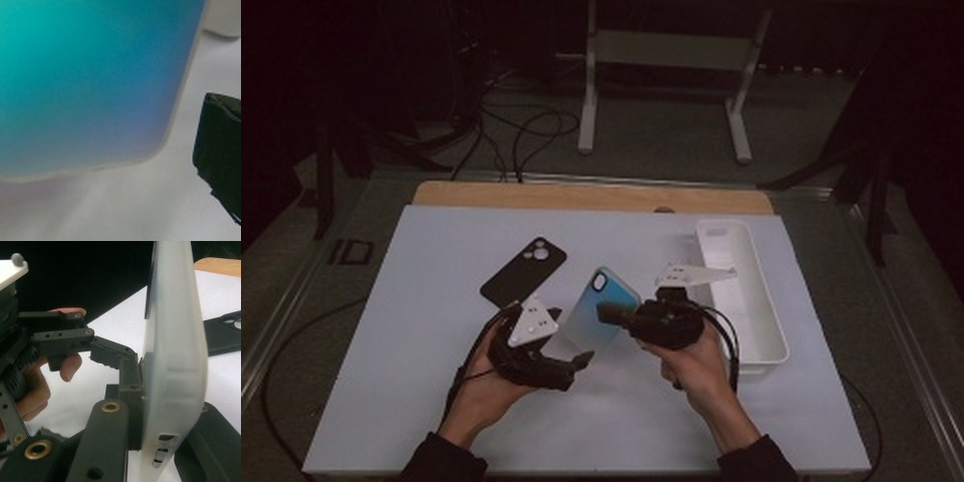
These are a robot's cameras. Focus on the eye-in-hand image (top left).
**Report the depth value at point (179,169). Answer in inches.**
Estimated at 9.2 in.

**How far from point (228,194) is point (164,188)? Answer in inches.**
Straight line: 5.2 in.

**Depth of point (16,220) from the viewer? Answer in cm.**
Somewhere near 19.0 cm.

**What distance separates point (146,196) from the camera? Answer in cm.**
Maybe 21.7 cm.

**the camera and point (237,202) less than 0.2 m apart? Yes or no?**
yes

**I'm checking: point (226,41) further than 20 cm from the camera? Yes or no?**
yes

